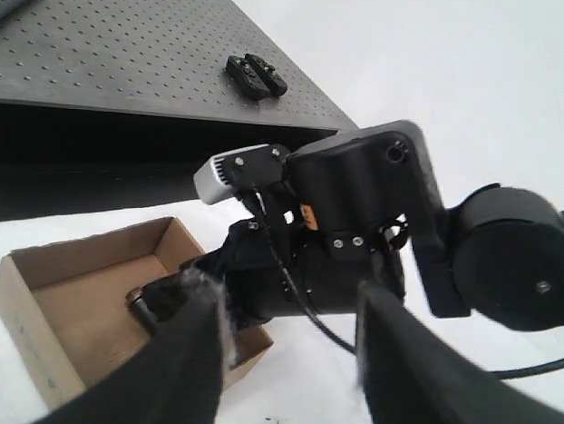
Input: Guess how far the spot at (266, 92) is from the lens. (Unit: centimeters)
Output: Approximately 72.0 cm.
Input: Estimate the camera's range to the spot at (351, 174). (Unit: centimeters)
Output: Approximately 24.8 cm.
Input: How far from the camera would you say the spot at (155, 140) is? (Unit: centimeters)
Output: Approximately 55.0 cm.
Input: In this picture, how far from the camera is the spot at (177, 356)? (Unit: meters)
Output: Approximately 0.084 m.
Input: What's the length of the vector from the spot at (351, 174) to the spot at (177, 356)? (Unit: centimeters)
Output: Approximately 18.0 cm.
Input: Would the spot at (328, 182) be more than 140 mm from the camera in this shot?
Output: Yes.
